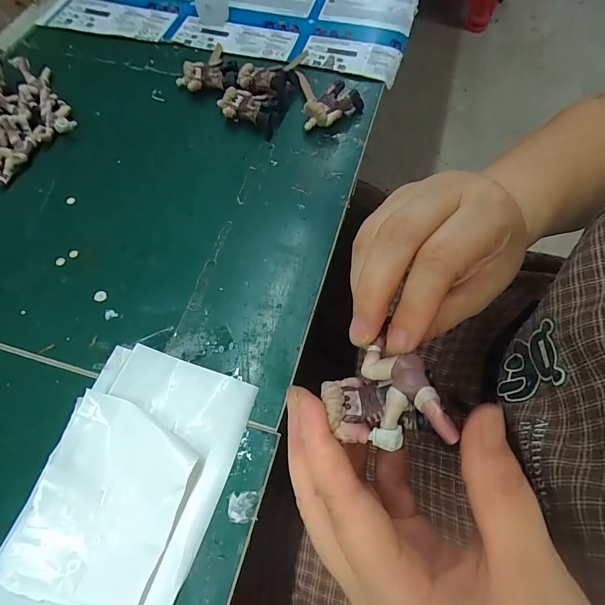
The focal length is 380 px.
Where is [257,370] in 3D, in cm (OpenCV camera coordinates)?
(-3.0, 4.6, 25.4)

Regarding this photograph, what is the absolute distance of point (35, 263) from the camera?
29.0 cm

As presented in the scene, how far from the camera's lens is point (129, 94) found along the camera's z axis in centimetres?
38.1

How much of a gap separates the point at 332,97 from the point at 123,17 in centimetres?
29.7

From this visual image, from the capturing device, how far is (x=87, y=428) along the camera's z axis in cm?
22.4

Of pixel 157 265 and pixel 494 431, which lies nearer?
pixel 494 431

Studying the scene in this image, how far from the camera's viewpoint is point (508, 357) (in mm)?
277

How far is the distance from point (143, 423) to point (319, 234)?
0.605 ft

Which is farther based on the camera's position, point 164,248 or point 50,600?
point 164,248

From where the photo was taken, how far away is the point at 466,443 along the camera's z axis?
0.13m

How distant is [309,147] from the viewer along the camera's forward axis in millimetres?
345

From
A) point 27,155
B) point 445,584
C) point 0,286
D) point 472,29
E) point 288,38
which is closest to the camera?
point 445,584

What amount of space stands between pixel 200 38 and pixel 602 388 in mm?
489

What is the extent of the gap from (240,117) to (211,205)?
101mm

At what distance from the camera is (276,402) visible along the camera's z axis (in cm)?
24.5

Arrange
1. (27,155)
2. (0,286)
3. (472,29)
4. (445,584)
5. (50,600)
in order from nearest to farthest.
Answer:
1. (445,584)
2. (50,600)
3. (0,286)
4. (27,155)
5. (472,29)

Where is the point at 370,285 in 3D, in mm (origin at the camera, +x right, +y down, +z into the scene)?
(29, -7, 160)

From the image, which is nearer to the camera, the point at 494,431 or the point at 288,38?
the point at 494,431

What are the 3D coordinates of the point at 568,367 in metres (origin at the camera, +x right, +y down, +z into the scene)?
(0.150, 0.037, 0.212)

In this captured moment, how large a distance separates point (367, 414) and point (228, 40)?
0.44 m

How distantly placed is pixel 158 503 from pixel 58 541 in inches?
2.14

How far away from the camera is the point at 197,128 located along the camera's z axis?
355mm

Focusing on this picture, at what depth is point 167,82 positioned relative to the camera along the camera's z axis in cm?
38.2
